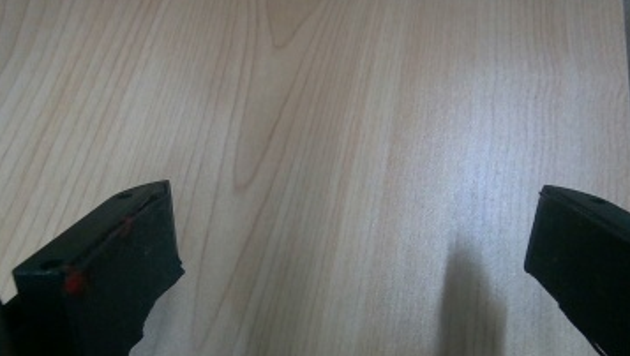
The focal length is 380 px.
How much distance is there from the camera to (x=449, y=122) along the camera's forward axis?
136 millimetres

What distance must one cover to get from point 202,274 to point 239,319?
0.74 inches

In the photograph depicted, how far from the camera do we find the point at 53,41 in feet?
0.52

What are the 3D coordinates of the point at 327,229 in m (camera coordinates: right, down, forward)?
(0.004, 0.017, 0.124)

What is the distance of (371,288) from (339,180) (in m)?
0.04

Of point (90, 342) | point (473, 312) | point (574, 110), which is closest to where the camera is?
point (90, 342)

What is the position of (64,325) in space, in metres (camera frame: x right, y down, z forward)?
(-0.040, 0.023, 0.060)

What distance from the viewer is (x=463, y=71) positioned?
143 millimetres

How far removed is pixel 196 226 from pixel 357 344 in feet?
0.21

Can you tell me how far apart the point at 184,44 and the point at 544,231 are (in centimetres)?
14.1

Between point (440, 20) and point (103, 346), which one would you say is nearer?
point (103, 346)

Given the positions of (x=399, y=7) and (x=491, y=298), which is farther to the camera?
(x=399, y=7)

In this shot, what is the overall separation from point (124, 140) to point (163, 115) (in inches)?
0.65

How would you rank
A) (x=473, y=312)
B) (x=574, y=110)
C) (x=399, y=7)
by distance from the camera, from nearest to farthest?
1. (x=473, y=312)
2. (x=574, y=110)
3. (x=399, y=7)

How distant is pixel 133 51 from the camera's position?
0.509 feet

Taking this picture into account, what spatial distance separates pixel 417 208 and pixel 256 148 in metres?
0.06

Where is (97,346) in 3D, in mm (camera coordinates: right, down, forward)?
(-38, 29, 65)

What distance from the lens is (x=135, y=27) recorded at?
160mm

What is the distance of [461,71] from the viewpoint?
14.3 cm

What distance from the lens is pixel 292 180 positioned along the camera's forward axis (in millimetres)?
131

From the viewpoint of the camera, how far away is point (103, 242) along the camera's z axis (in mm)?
67

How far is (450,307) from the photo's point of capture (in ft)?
0.37
